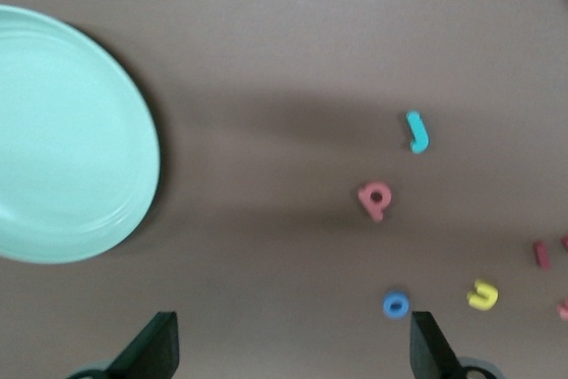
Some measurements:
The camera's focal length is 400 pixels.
horizontal and vertical gripper correction for the green plate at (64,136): left 7.6 in / up 3.0 in
